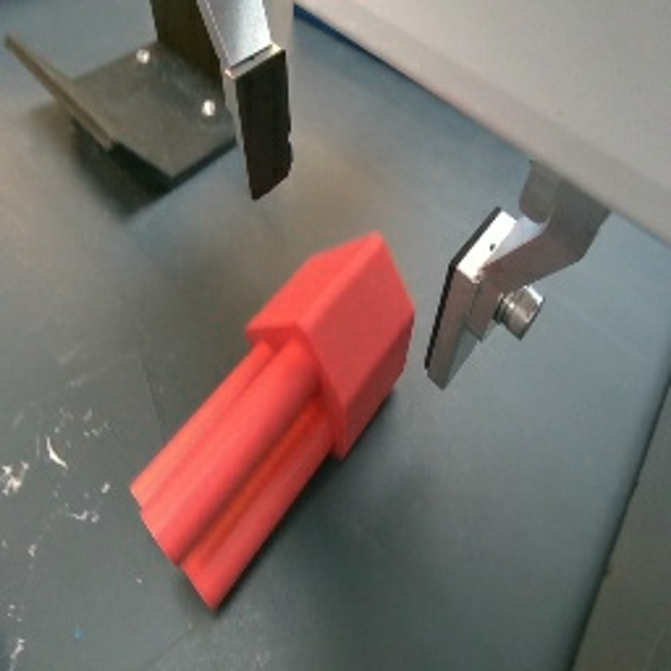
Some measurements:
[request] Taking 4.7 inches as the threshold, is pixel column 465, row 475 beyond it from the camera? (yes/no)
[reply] Yes
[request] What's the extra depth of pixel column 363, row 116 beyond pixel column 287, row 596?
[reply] ~6 inches
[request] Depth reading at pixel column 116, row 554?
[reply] ~6 inches
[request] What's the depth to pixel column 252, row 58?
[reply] ~6 inches
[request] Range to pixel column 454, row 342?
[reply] ~5 inches
